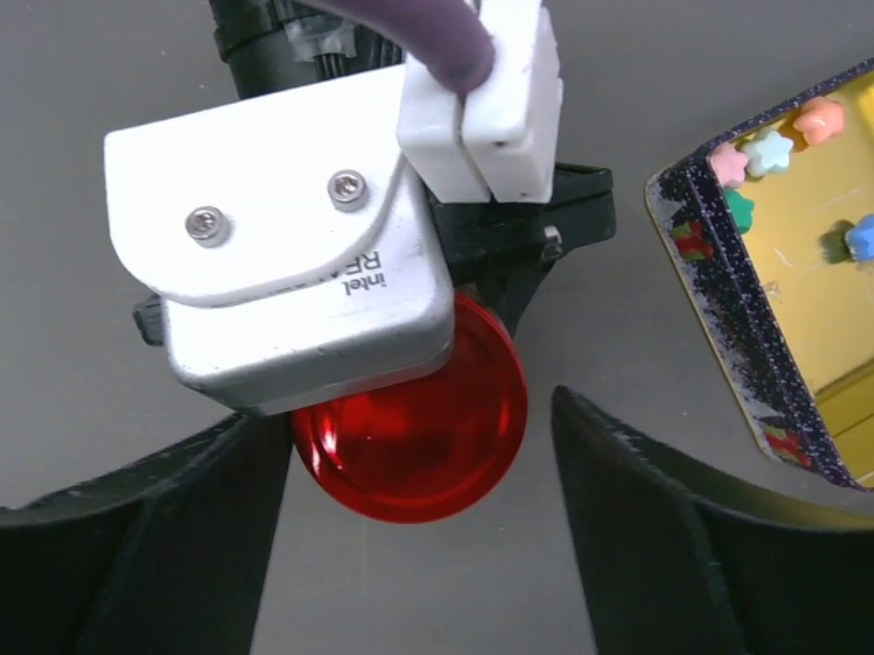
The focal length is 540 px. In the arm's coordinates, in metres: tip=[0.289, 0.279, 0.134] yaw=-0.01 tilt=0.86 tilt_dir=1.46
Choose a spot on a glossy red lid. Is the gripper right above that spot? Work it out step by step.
Glossy red lid: pixel (414, 450)
Going straight down, the gripper lands at: (423, 404)
Error right in the image ≈ -0.003 m
Error up in the image ≈ -0.011 m
Image right, in the arm's axes = (cos(yaw), sin(yaw)) = (cos(-0.01), sin(-0.01)) = (1.000, -0.010)
Image up, in the arm's axes = (-sin(yaw), cos(yaw)) = (0.010, 1.000)
Move = error right × image right + error up × image up = -0.003 × (1.000, -0.010) + (-0.011) × (0.010, 1.000) = (-0.003, -0.011) m
Target = tip + move = (0.289, 0.279) + (-0.003, -0.011) = (0.286, 0.268) m
Length of the move = √((-0.003)² + (-0.011)²) = 0.011 m
Lined up (within 0.02 m)? 0.011 < 0.02, so yes
